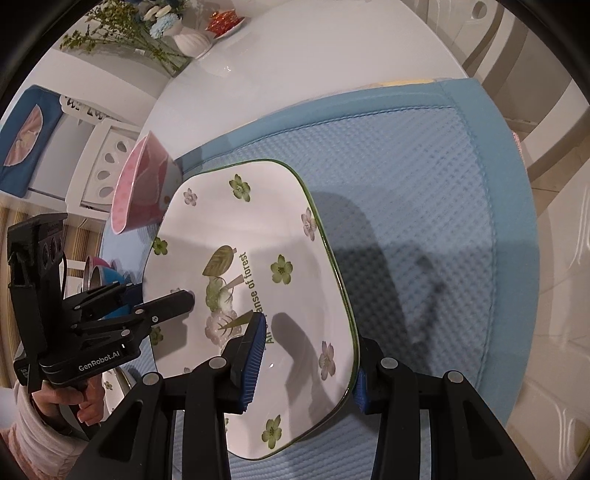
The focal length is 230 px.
Looking through the camera, the point at x=302, y=191 is about 10.3 centimeters away.
Looking through the camera, the point at x=193, y=320 is about 16.2 centimeters away.
Looking through the camera, the point at x=211, y=345 is about 15.4 centimeters away.
Looking through the camera, the point at x=186, y=231 is about 16.1 centimeters away.
Looking through the camera, the point at x=168, y=203 is about 24.6 centimeters away.
Looking through the camera, the point at x=323, y=179 is about 15.5 centimeters away.
Along the camera's viewing axis, the point at x=386, y=362 is 7.3 centimeters out.
